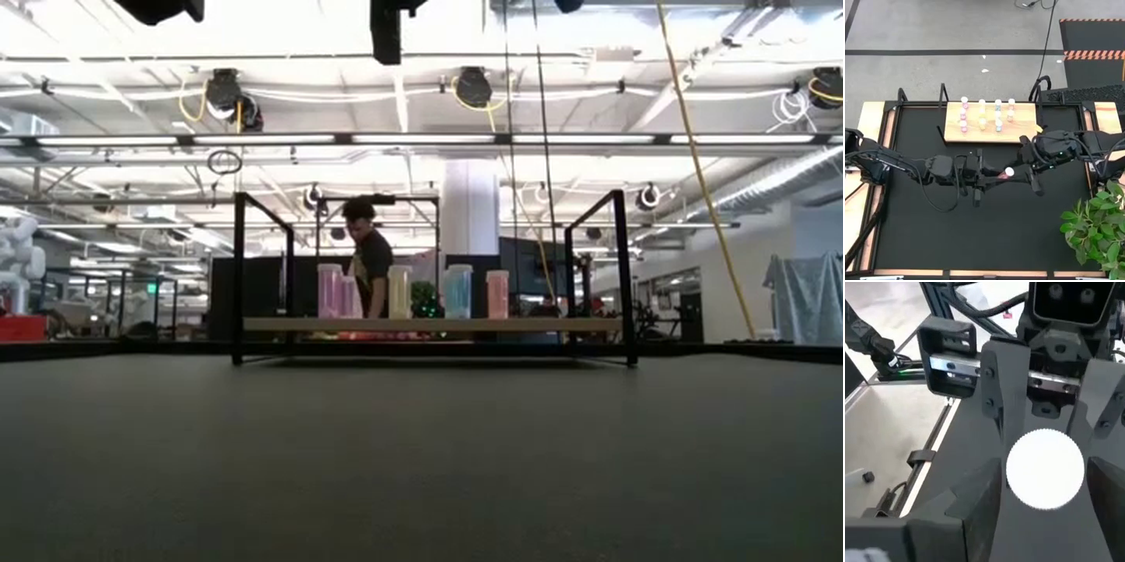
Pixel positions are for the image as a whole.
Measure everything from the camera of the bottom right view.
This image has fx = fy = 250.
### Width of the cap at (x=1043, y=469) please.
2.6 centimetres.

